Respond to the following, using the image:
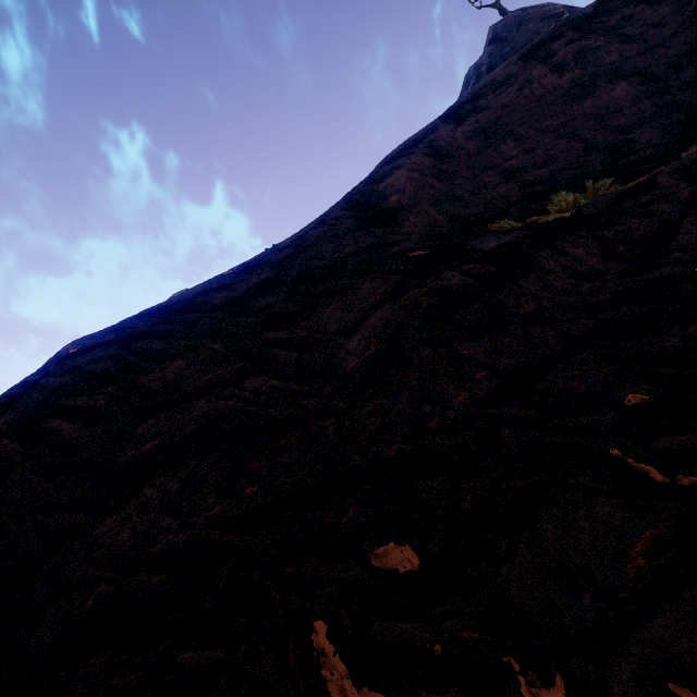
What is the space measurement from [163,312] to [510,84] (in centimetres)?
1208

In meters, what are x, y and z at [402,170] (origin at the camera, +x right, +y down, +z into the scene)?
(1.52, -5.01, 9.81)

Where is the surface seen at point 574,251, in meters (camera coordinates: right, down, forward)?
(3.55, -1.53, 5.47)

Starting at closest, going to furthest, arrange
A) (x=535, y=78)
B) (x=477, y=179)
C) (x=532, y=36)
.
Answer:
(x=477, y=179) < (x=535, y=78) < (x=532, y=36)

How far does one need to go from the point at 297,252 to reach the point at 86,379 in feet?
15.9

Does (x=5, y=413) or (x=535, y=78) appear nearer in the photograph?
(x=5, y=413)

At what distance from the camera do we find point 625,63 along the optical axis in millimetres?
9539

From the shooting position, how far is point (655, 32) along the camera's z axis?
9.68 m

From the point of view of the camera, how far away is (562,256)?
544 centimetres

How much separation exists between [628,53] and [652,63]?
2.42 feet

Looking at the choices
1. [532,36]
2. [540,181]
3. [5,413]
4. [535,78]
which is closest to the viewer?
[5,413]

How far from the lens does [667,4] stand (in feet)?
31.9

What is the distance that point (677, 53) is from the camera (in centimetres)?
916

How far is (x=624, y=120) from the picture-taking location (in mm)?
8852

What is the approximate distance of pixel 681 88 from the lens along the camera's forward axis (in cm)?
882

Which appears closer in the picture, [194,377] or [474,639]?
[474,639]

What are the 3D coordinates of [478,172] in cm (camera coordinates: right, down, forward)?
(361, -488, 966)

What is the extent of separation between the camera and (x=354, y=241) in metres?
8.03

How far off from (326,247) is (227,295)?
2.50 m

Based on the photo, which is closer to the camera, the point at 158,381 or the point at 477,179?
the point at 158,381

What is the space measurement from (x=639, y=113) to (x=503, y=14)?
1996 cm

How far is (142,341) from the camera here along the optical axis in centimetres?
603

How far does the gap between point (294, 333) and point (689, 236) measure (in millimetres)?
5994
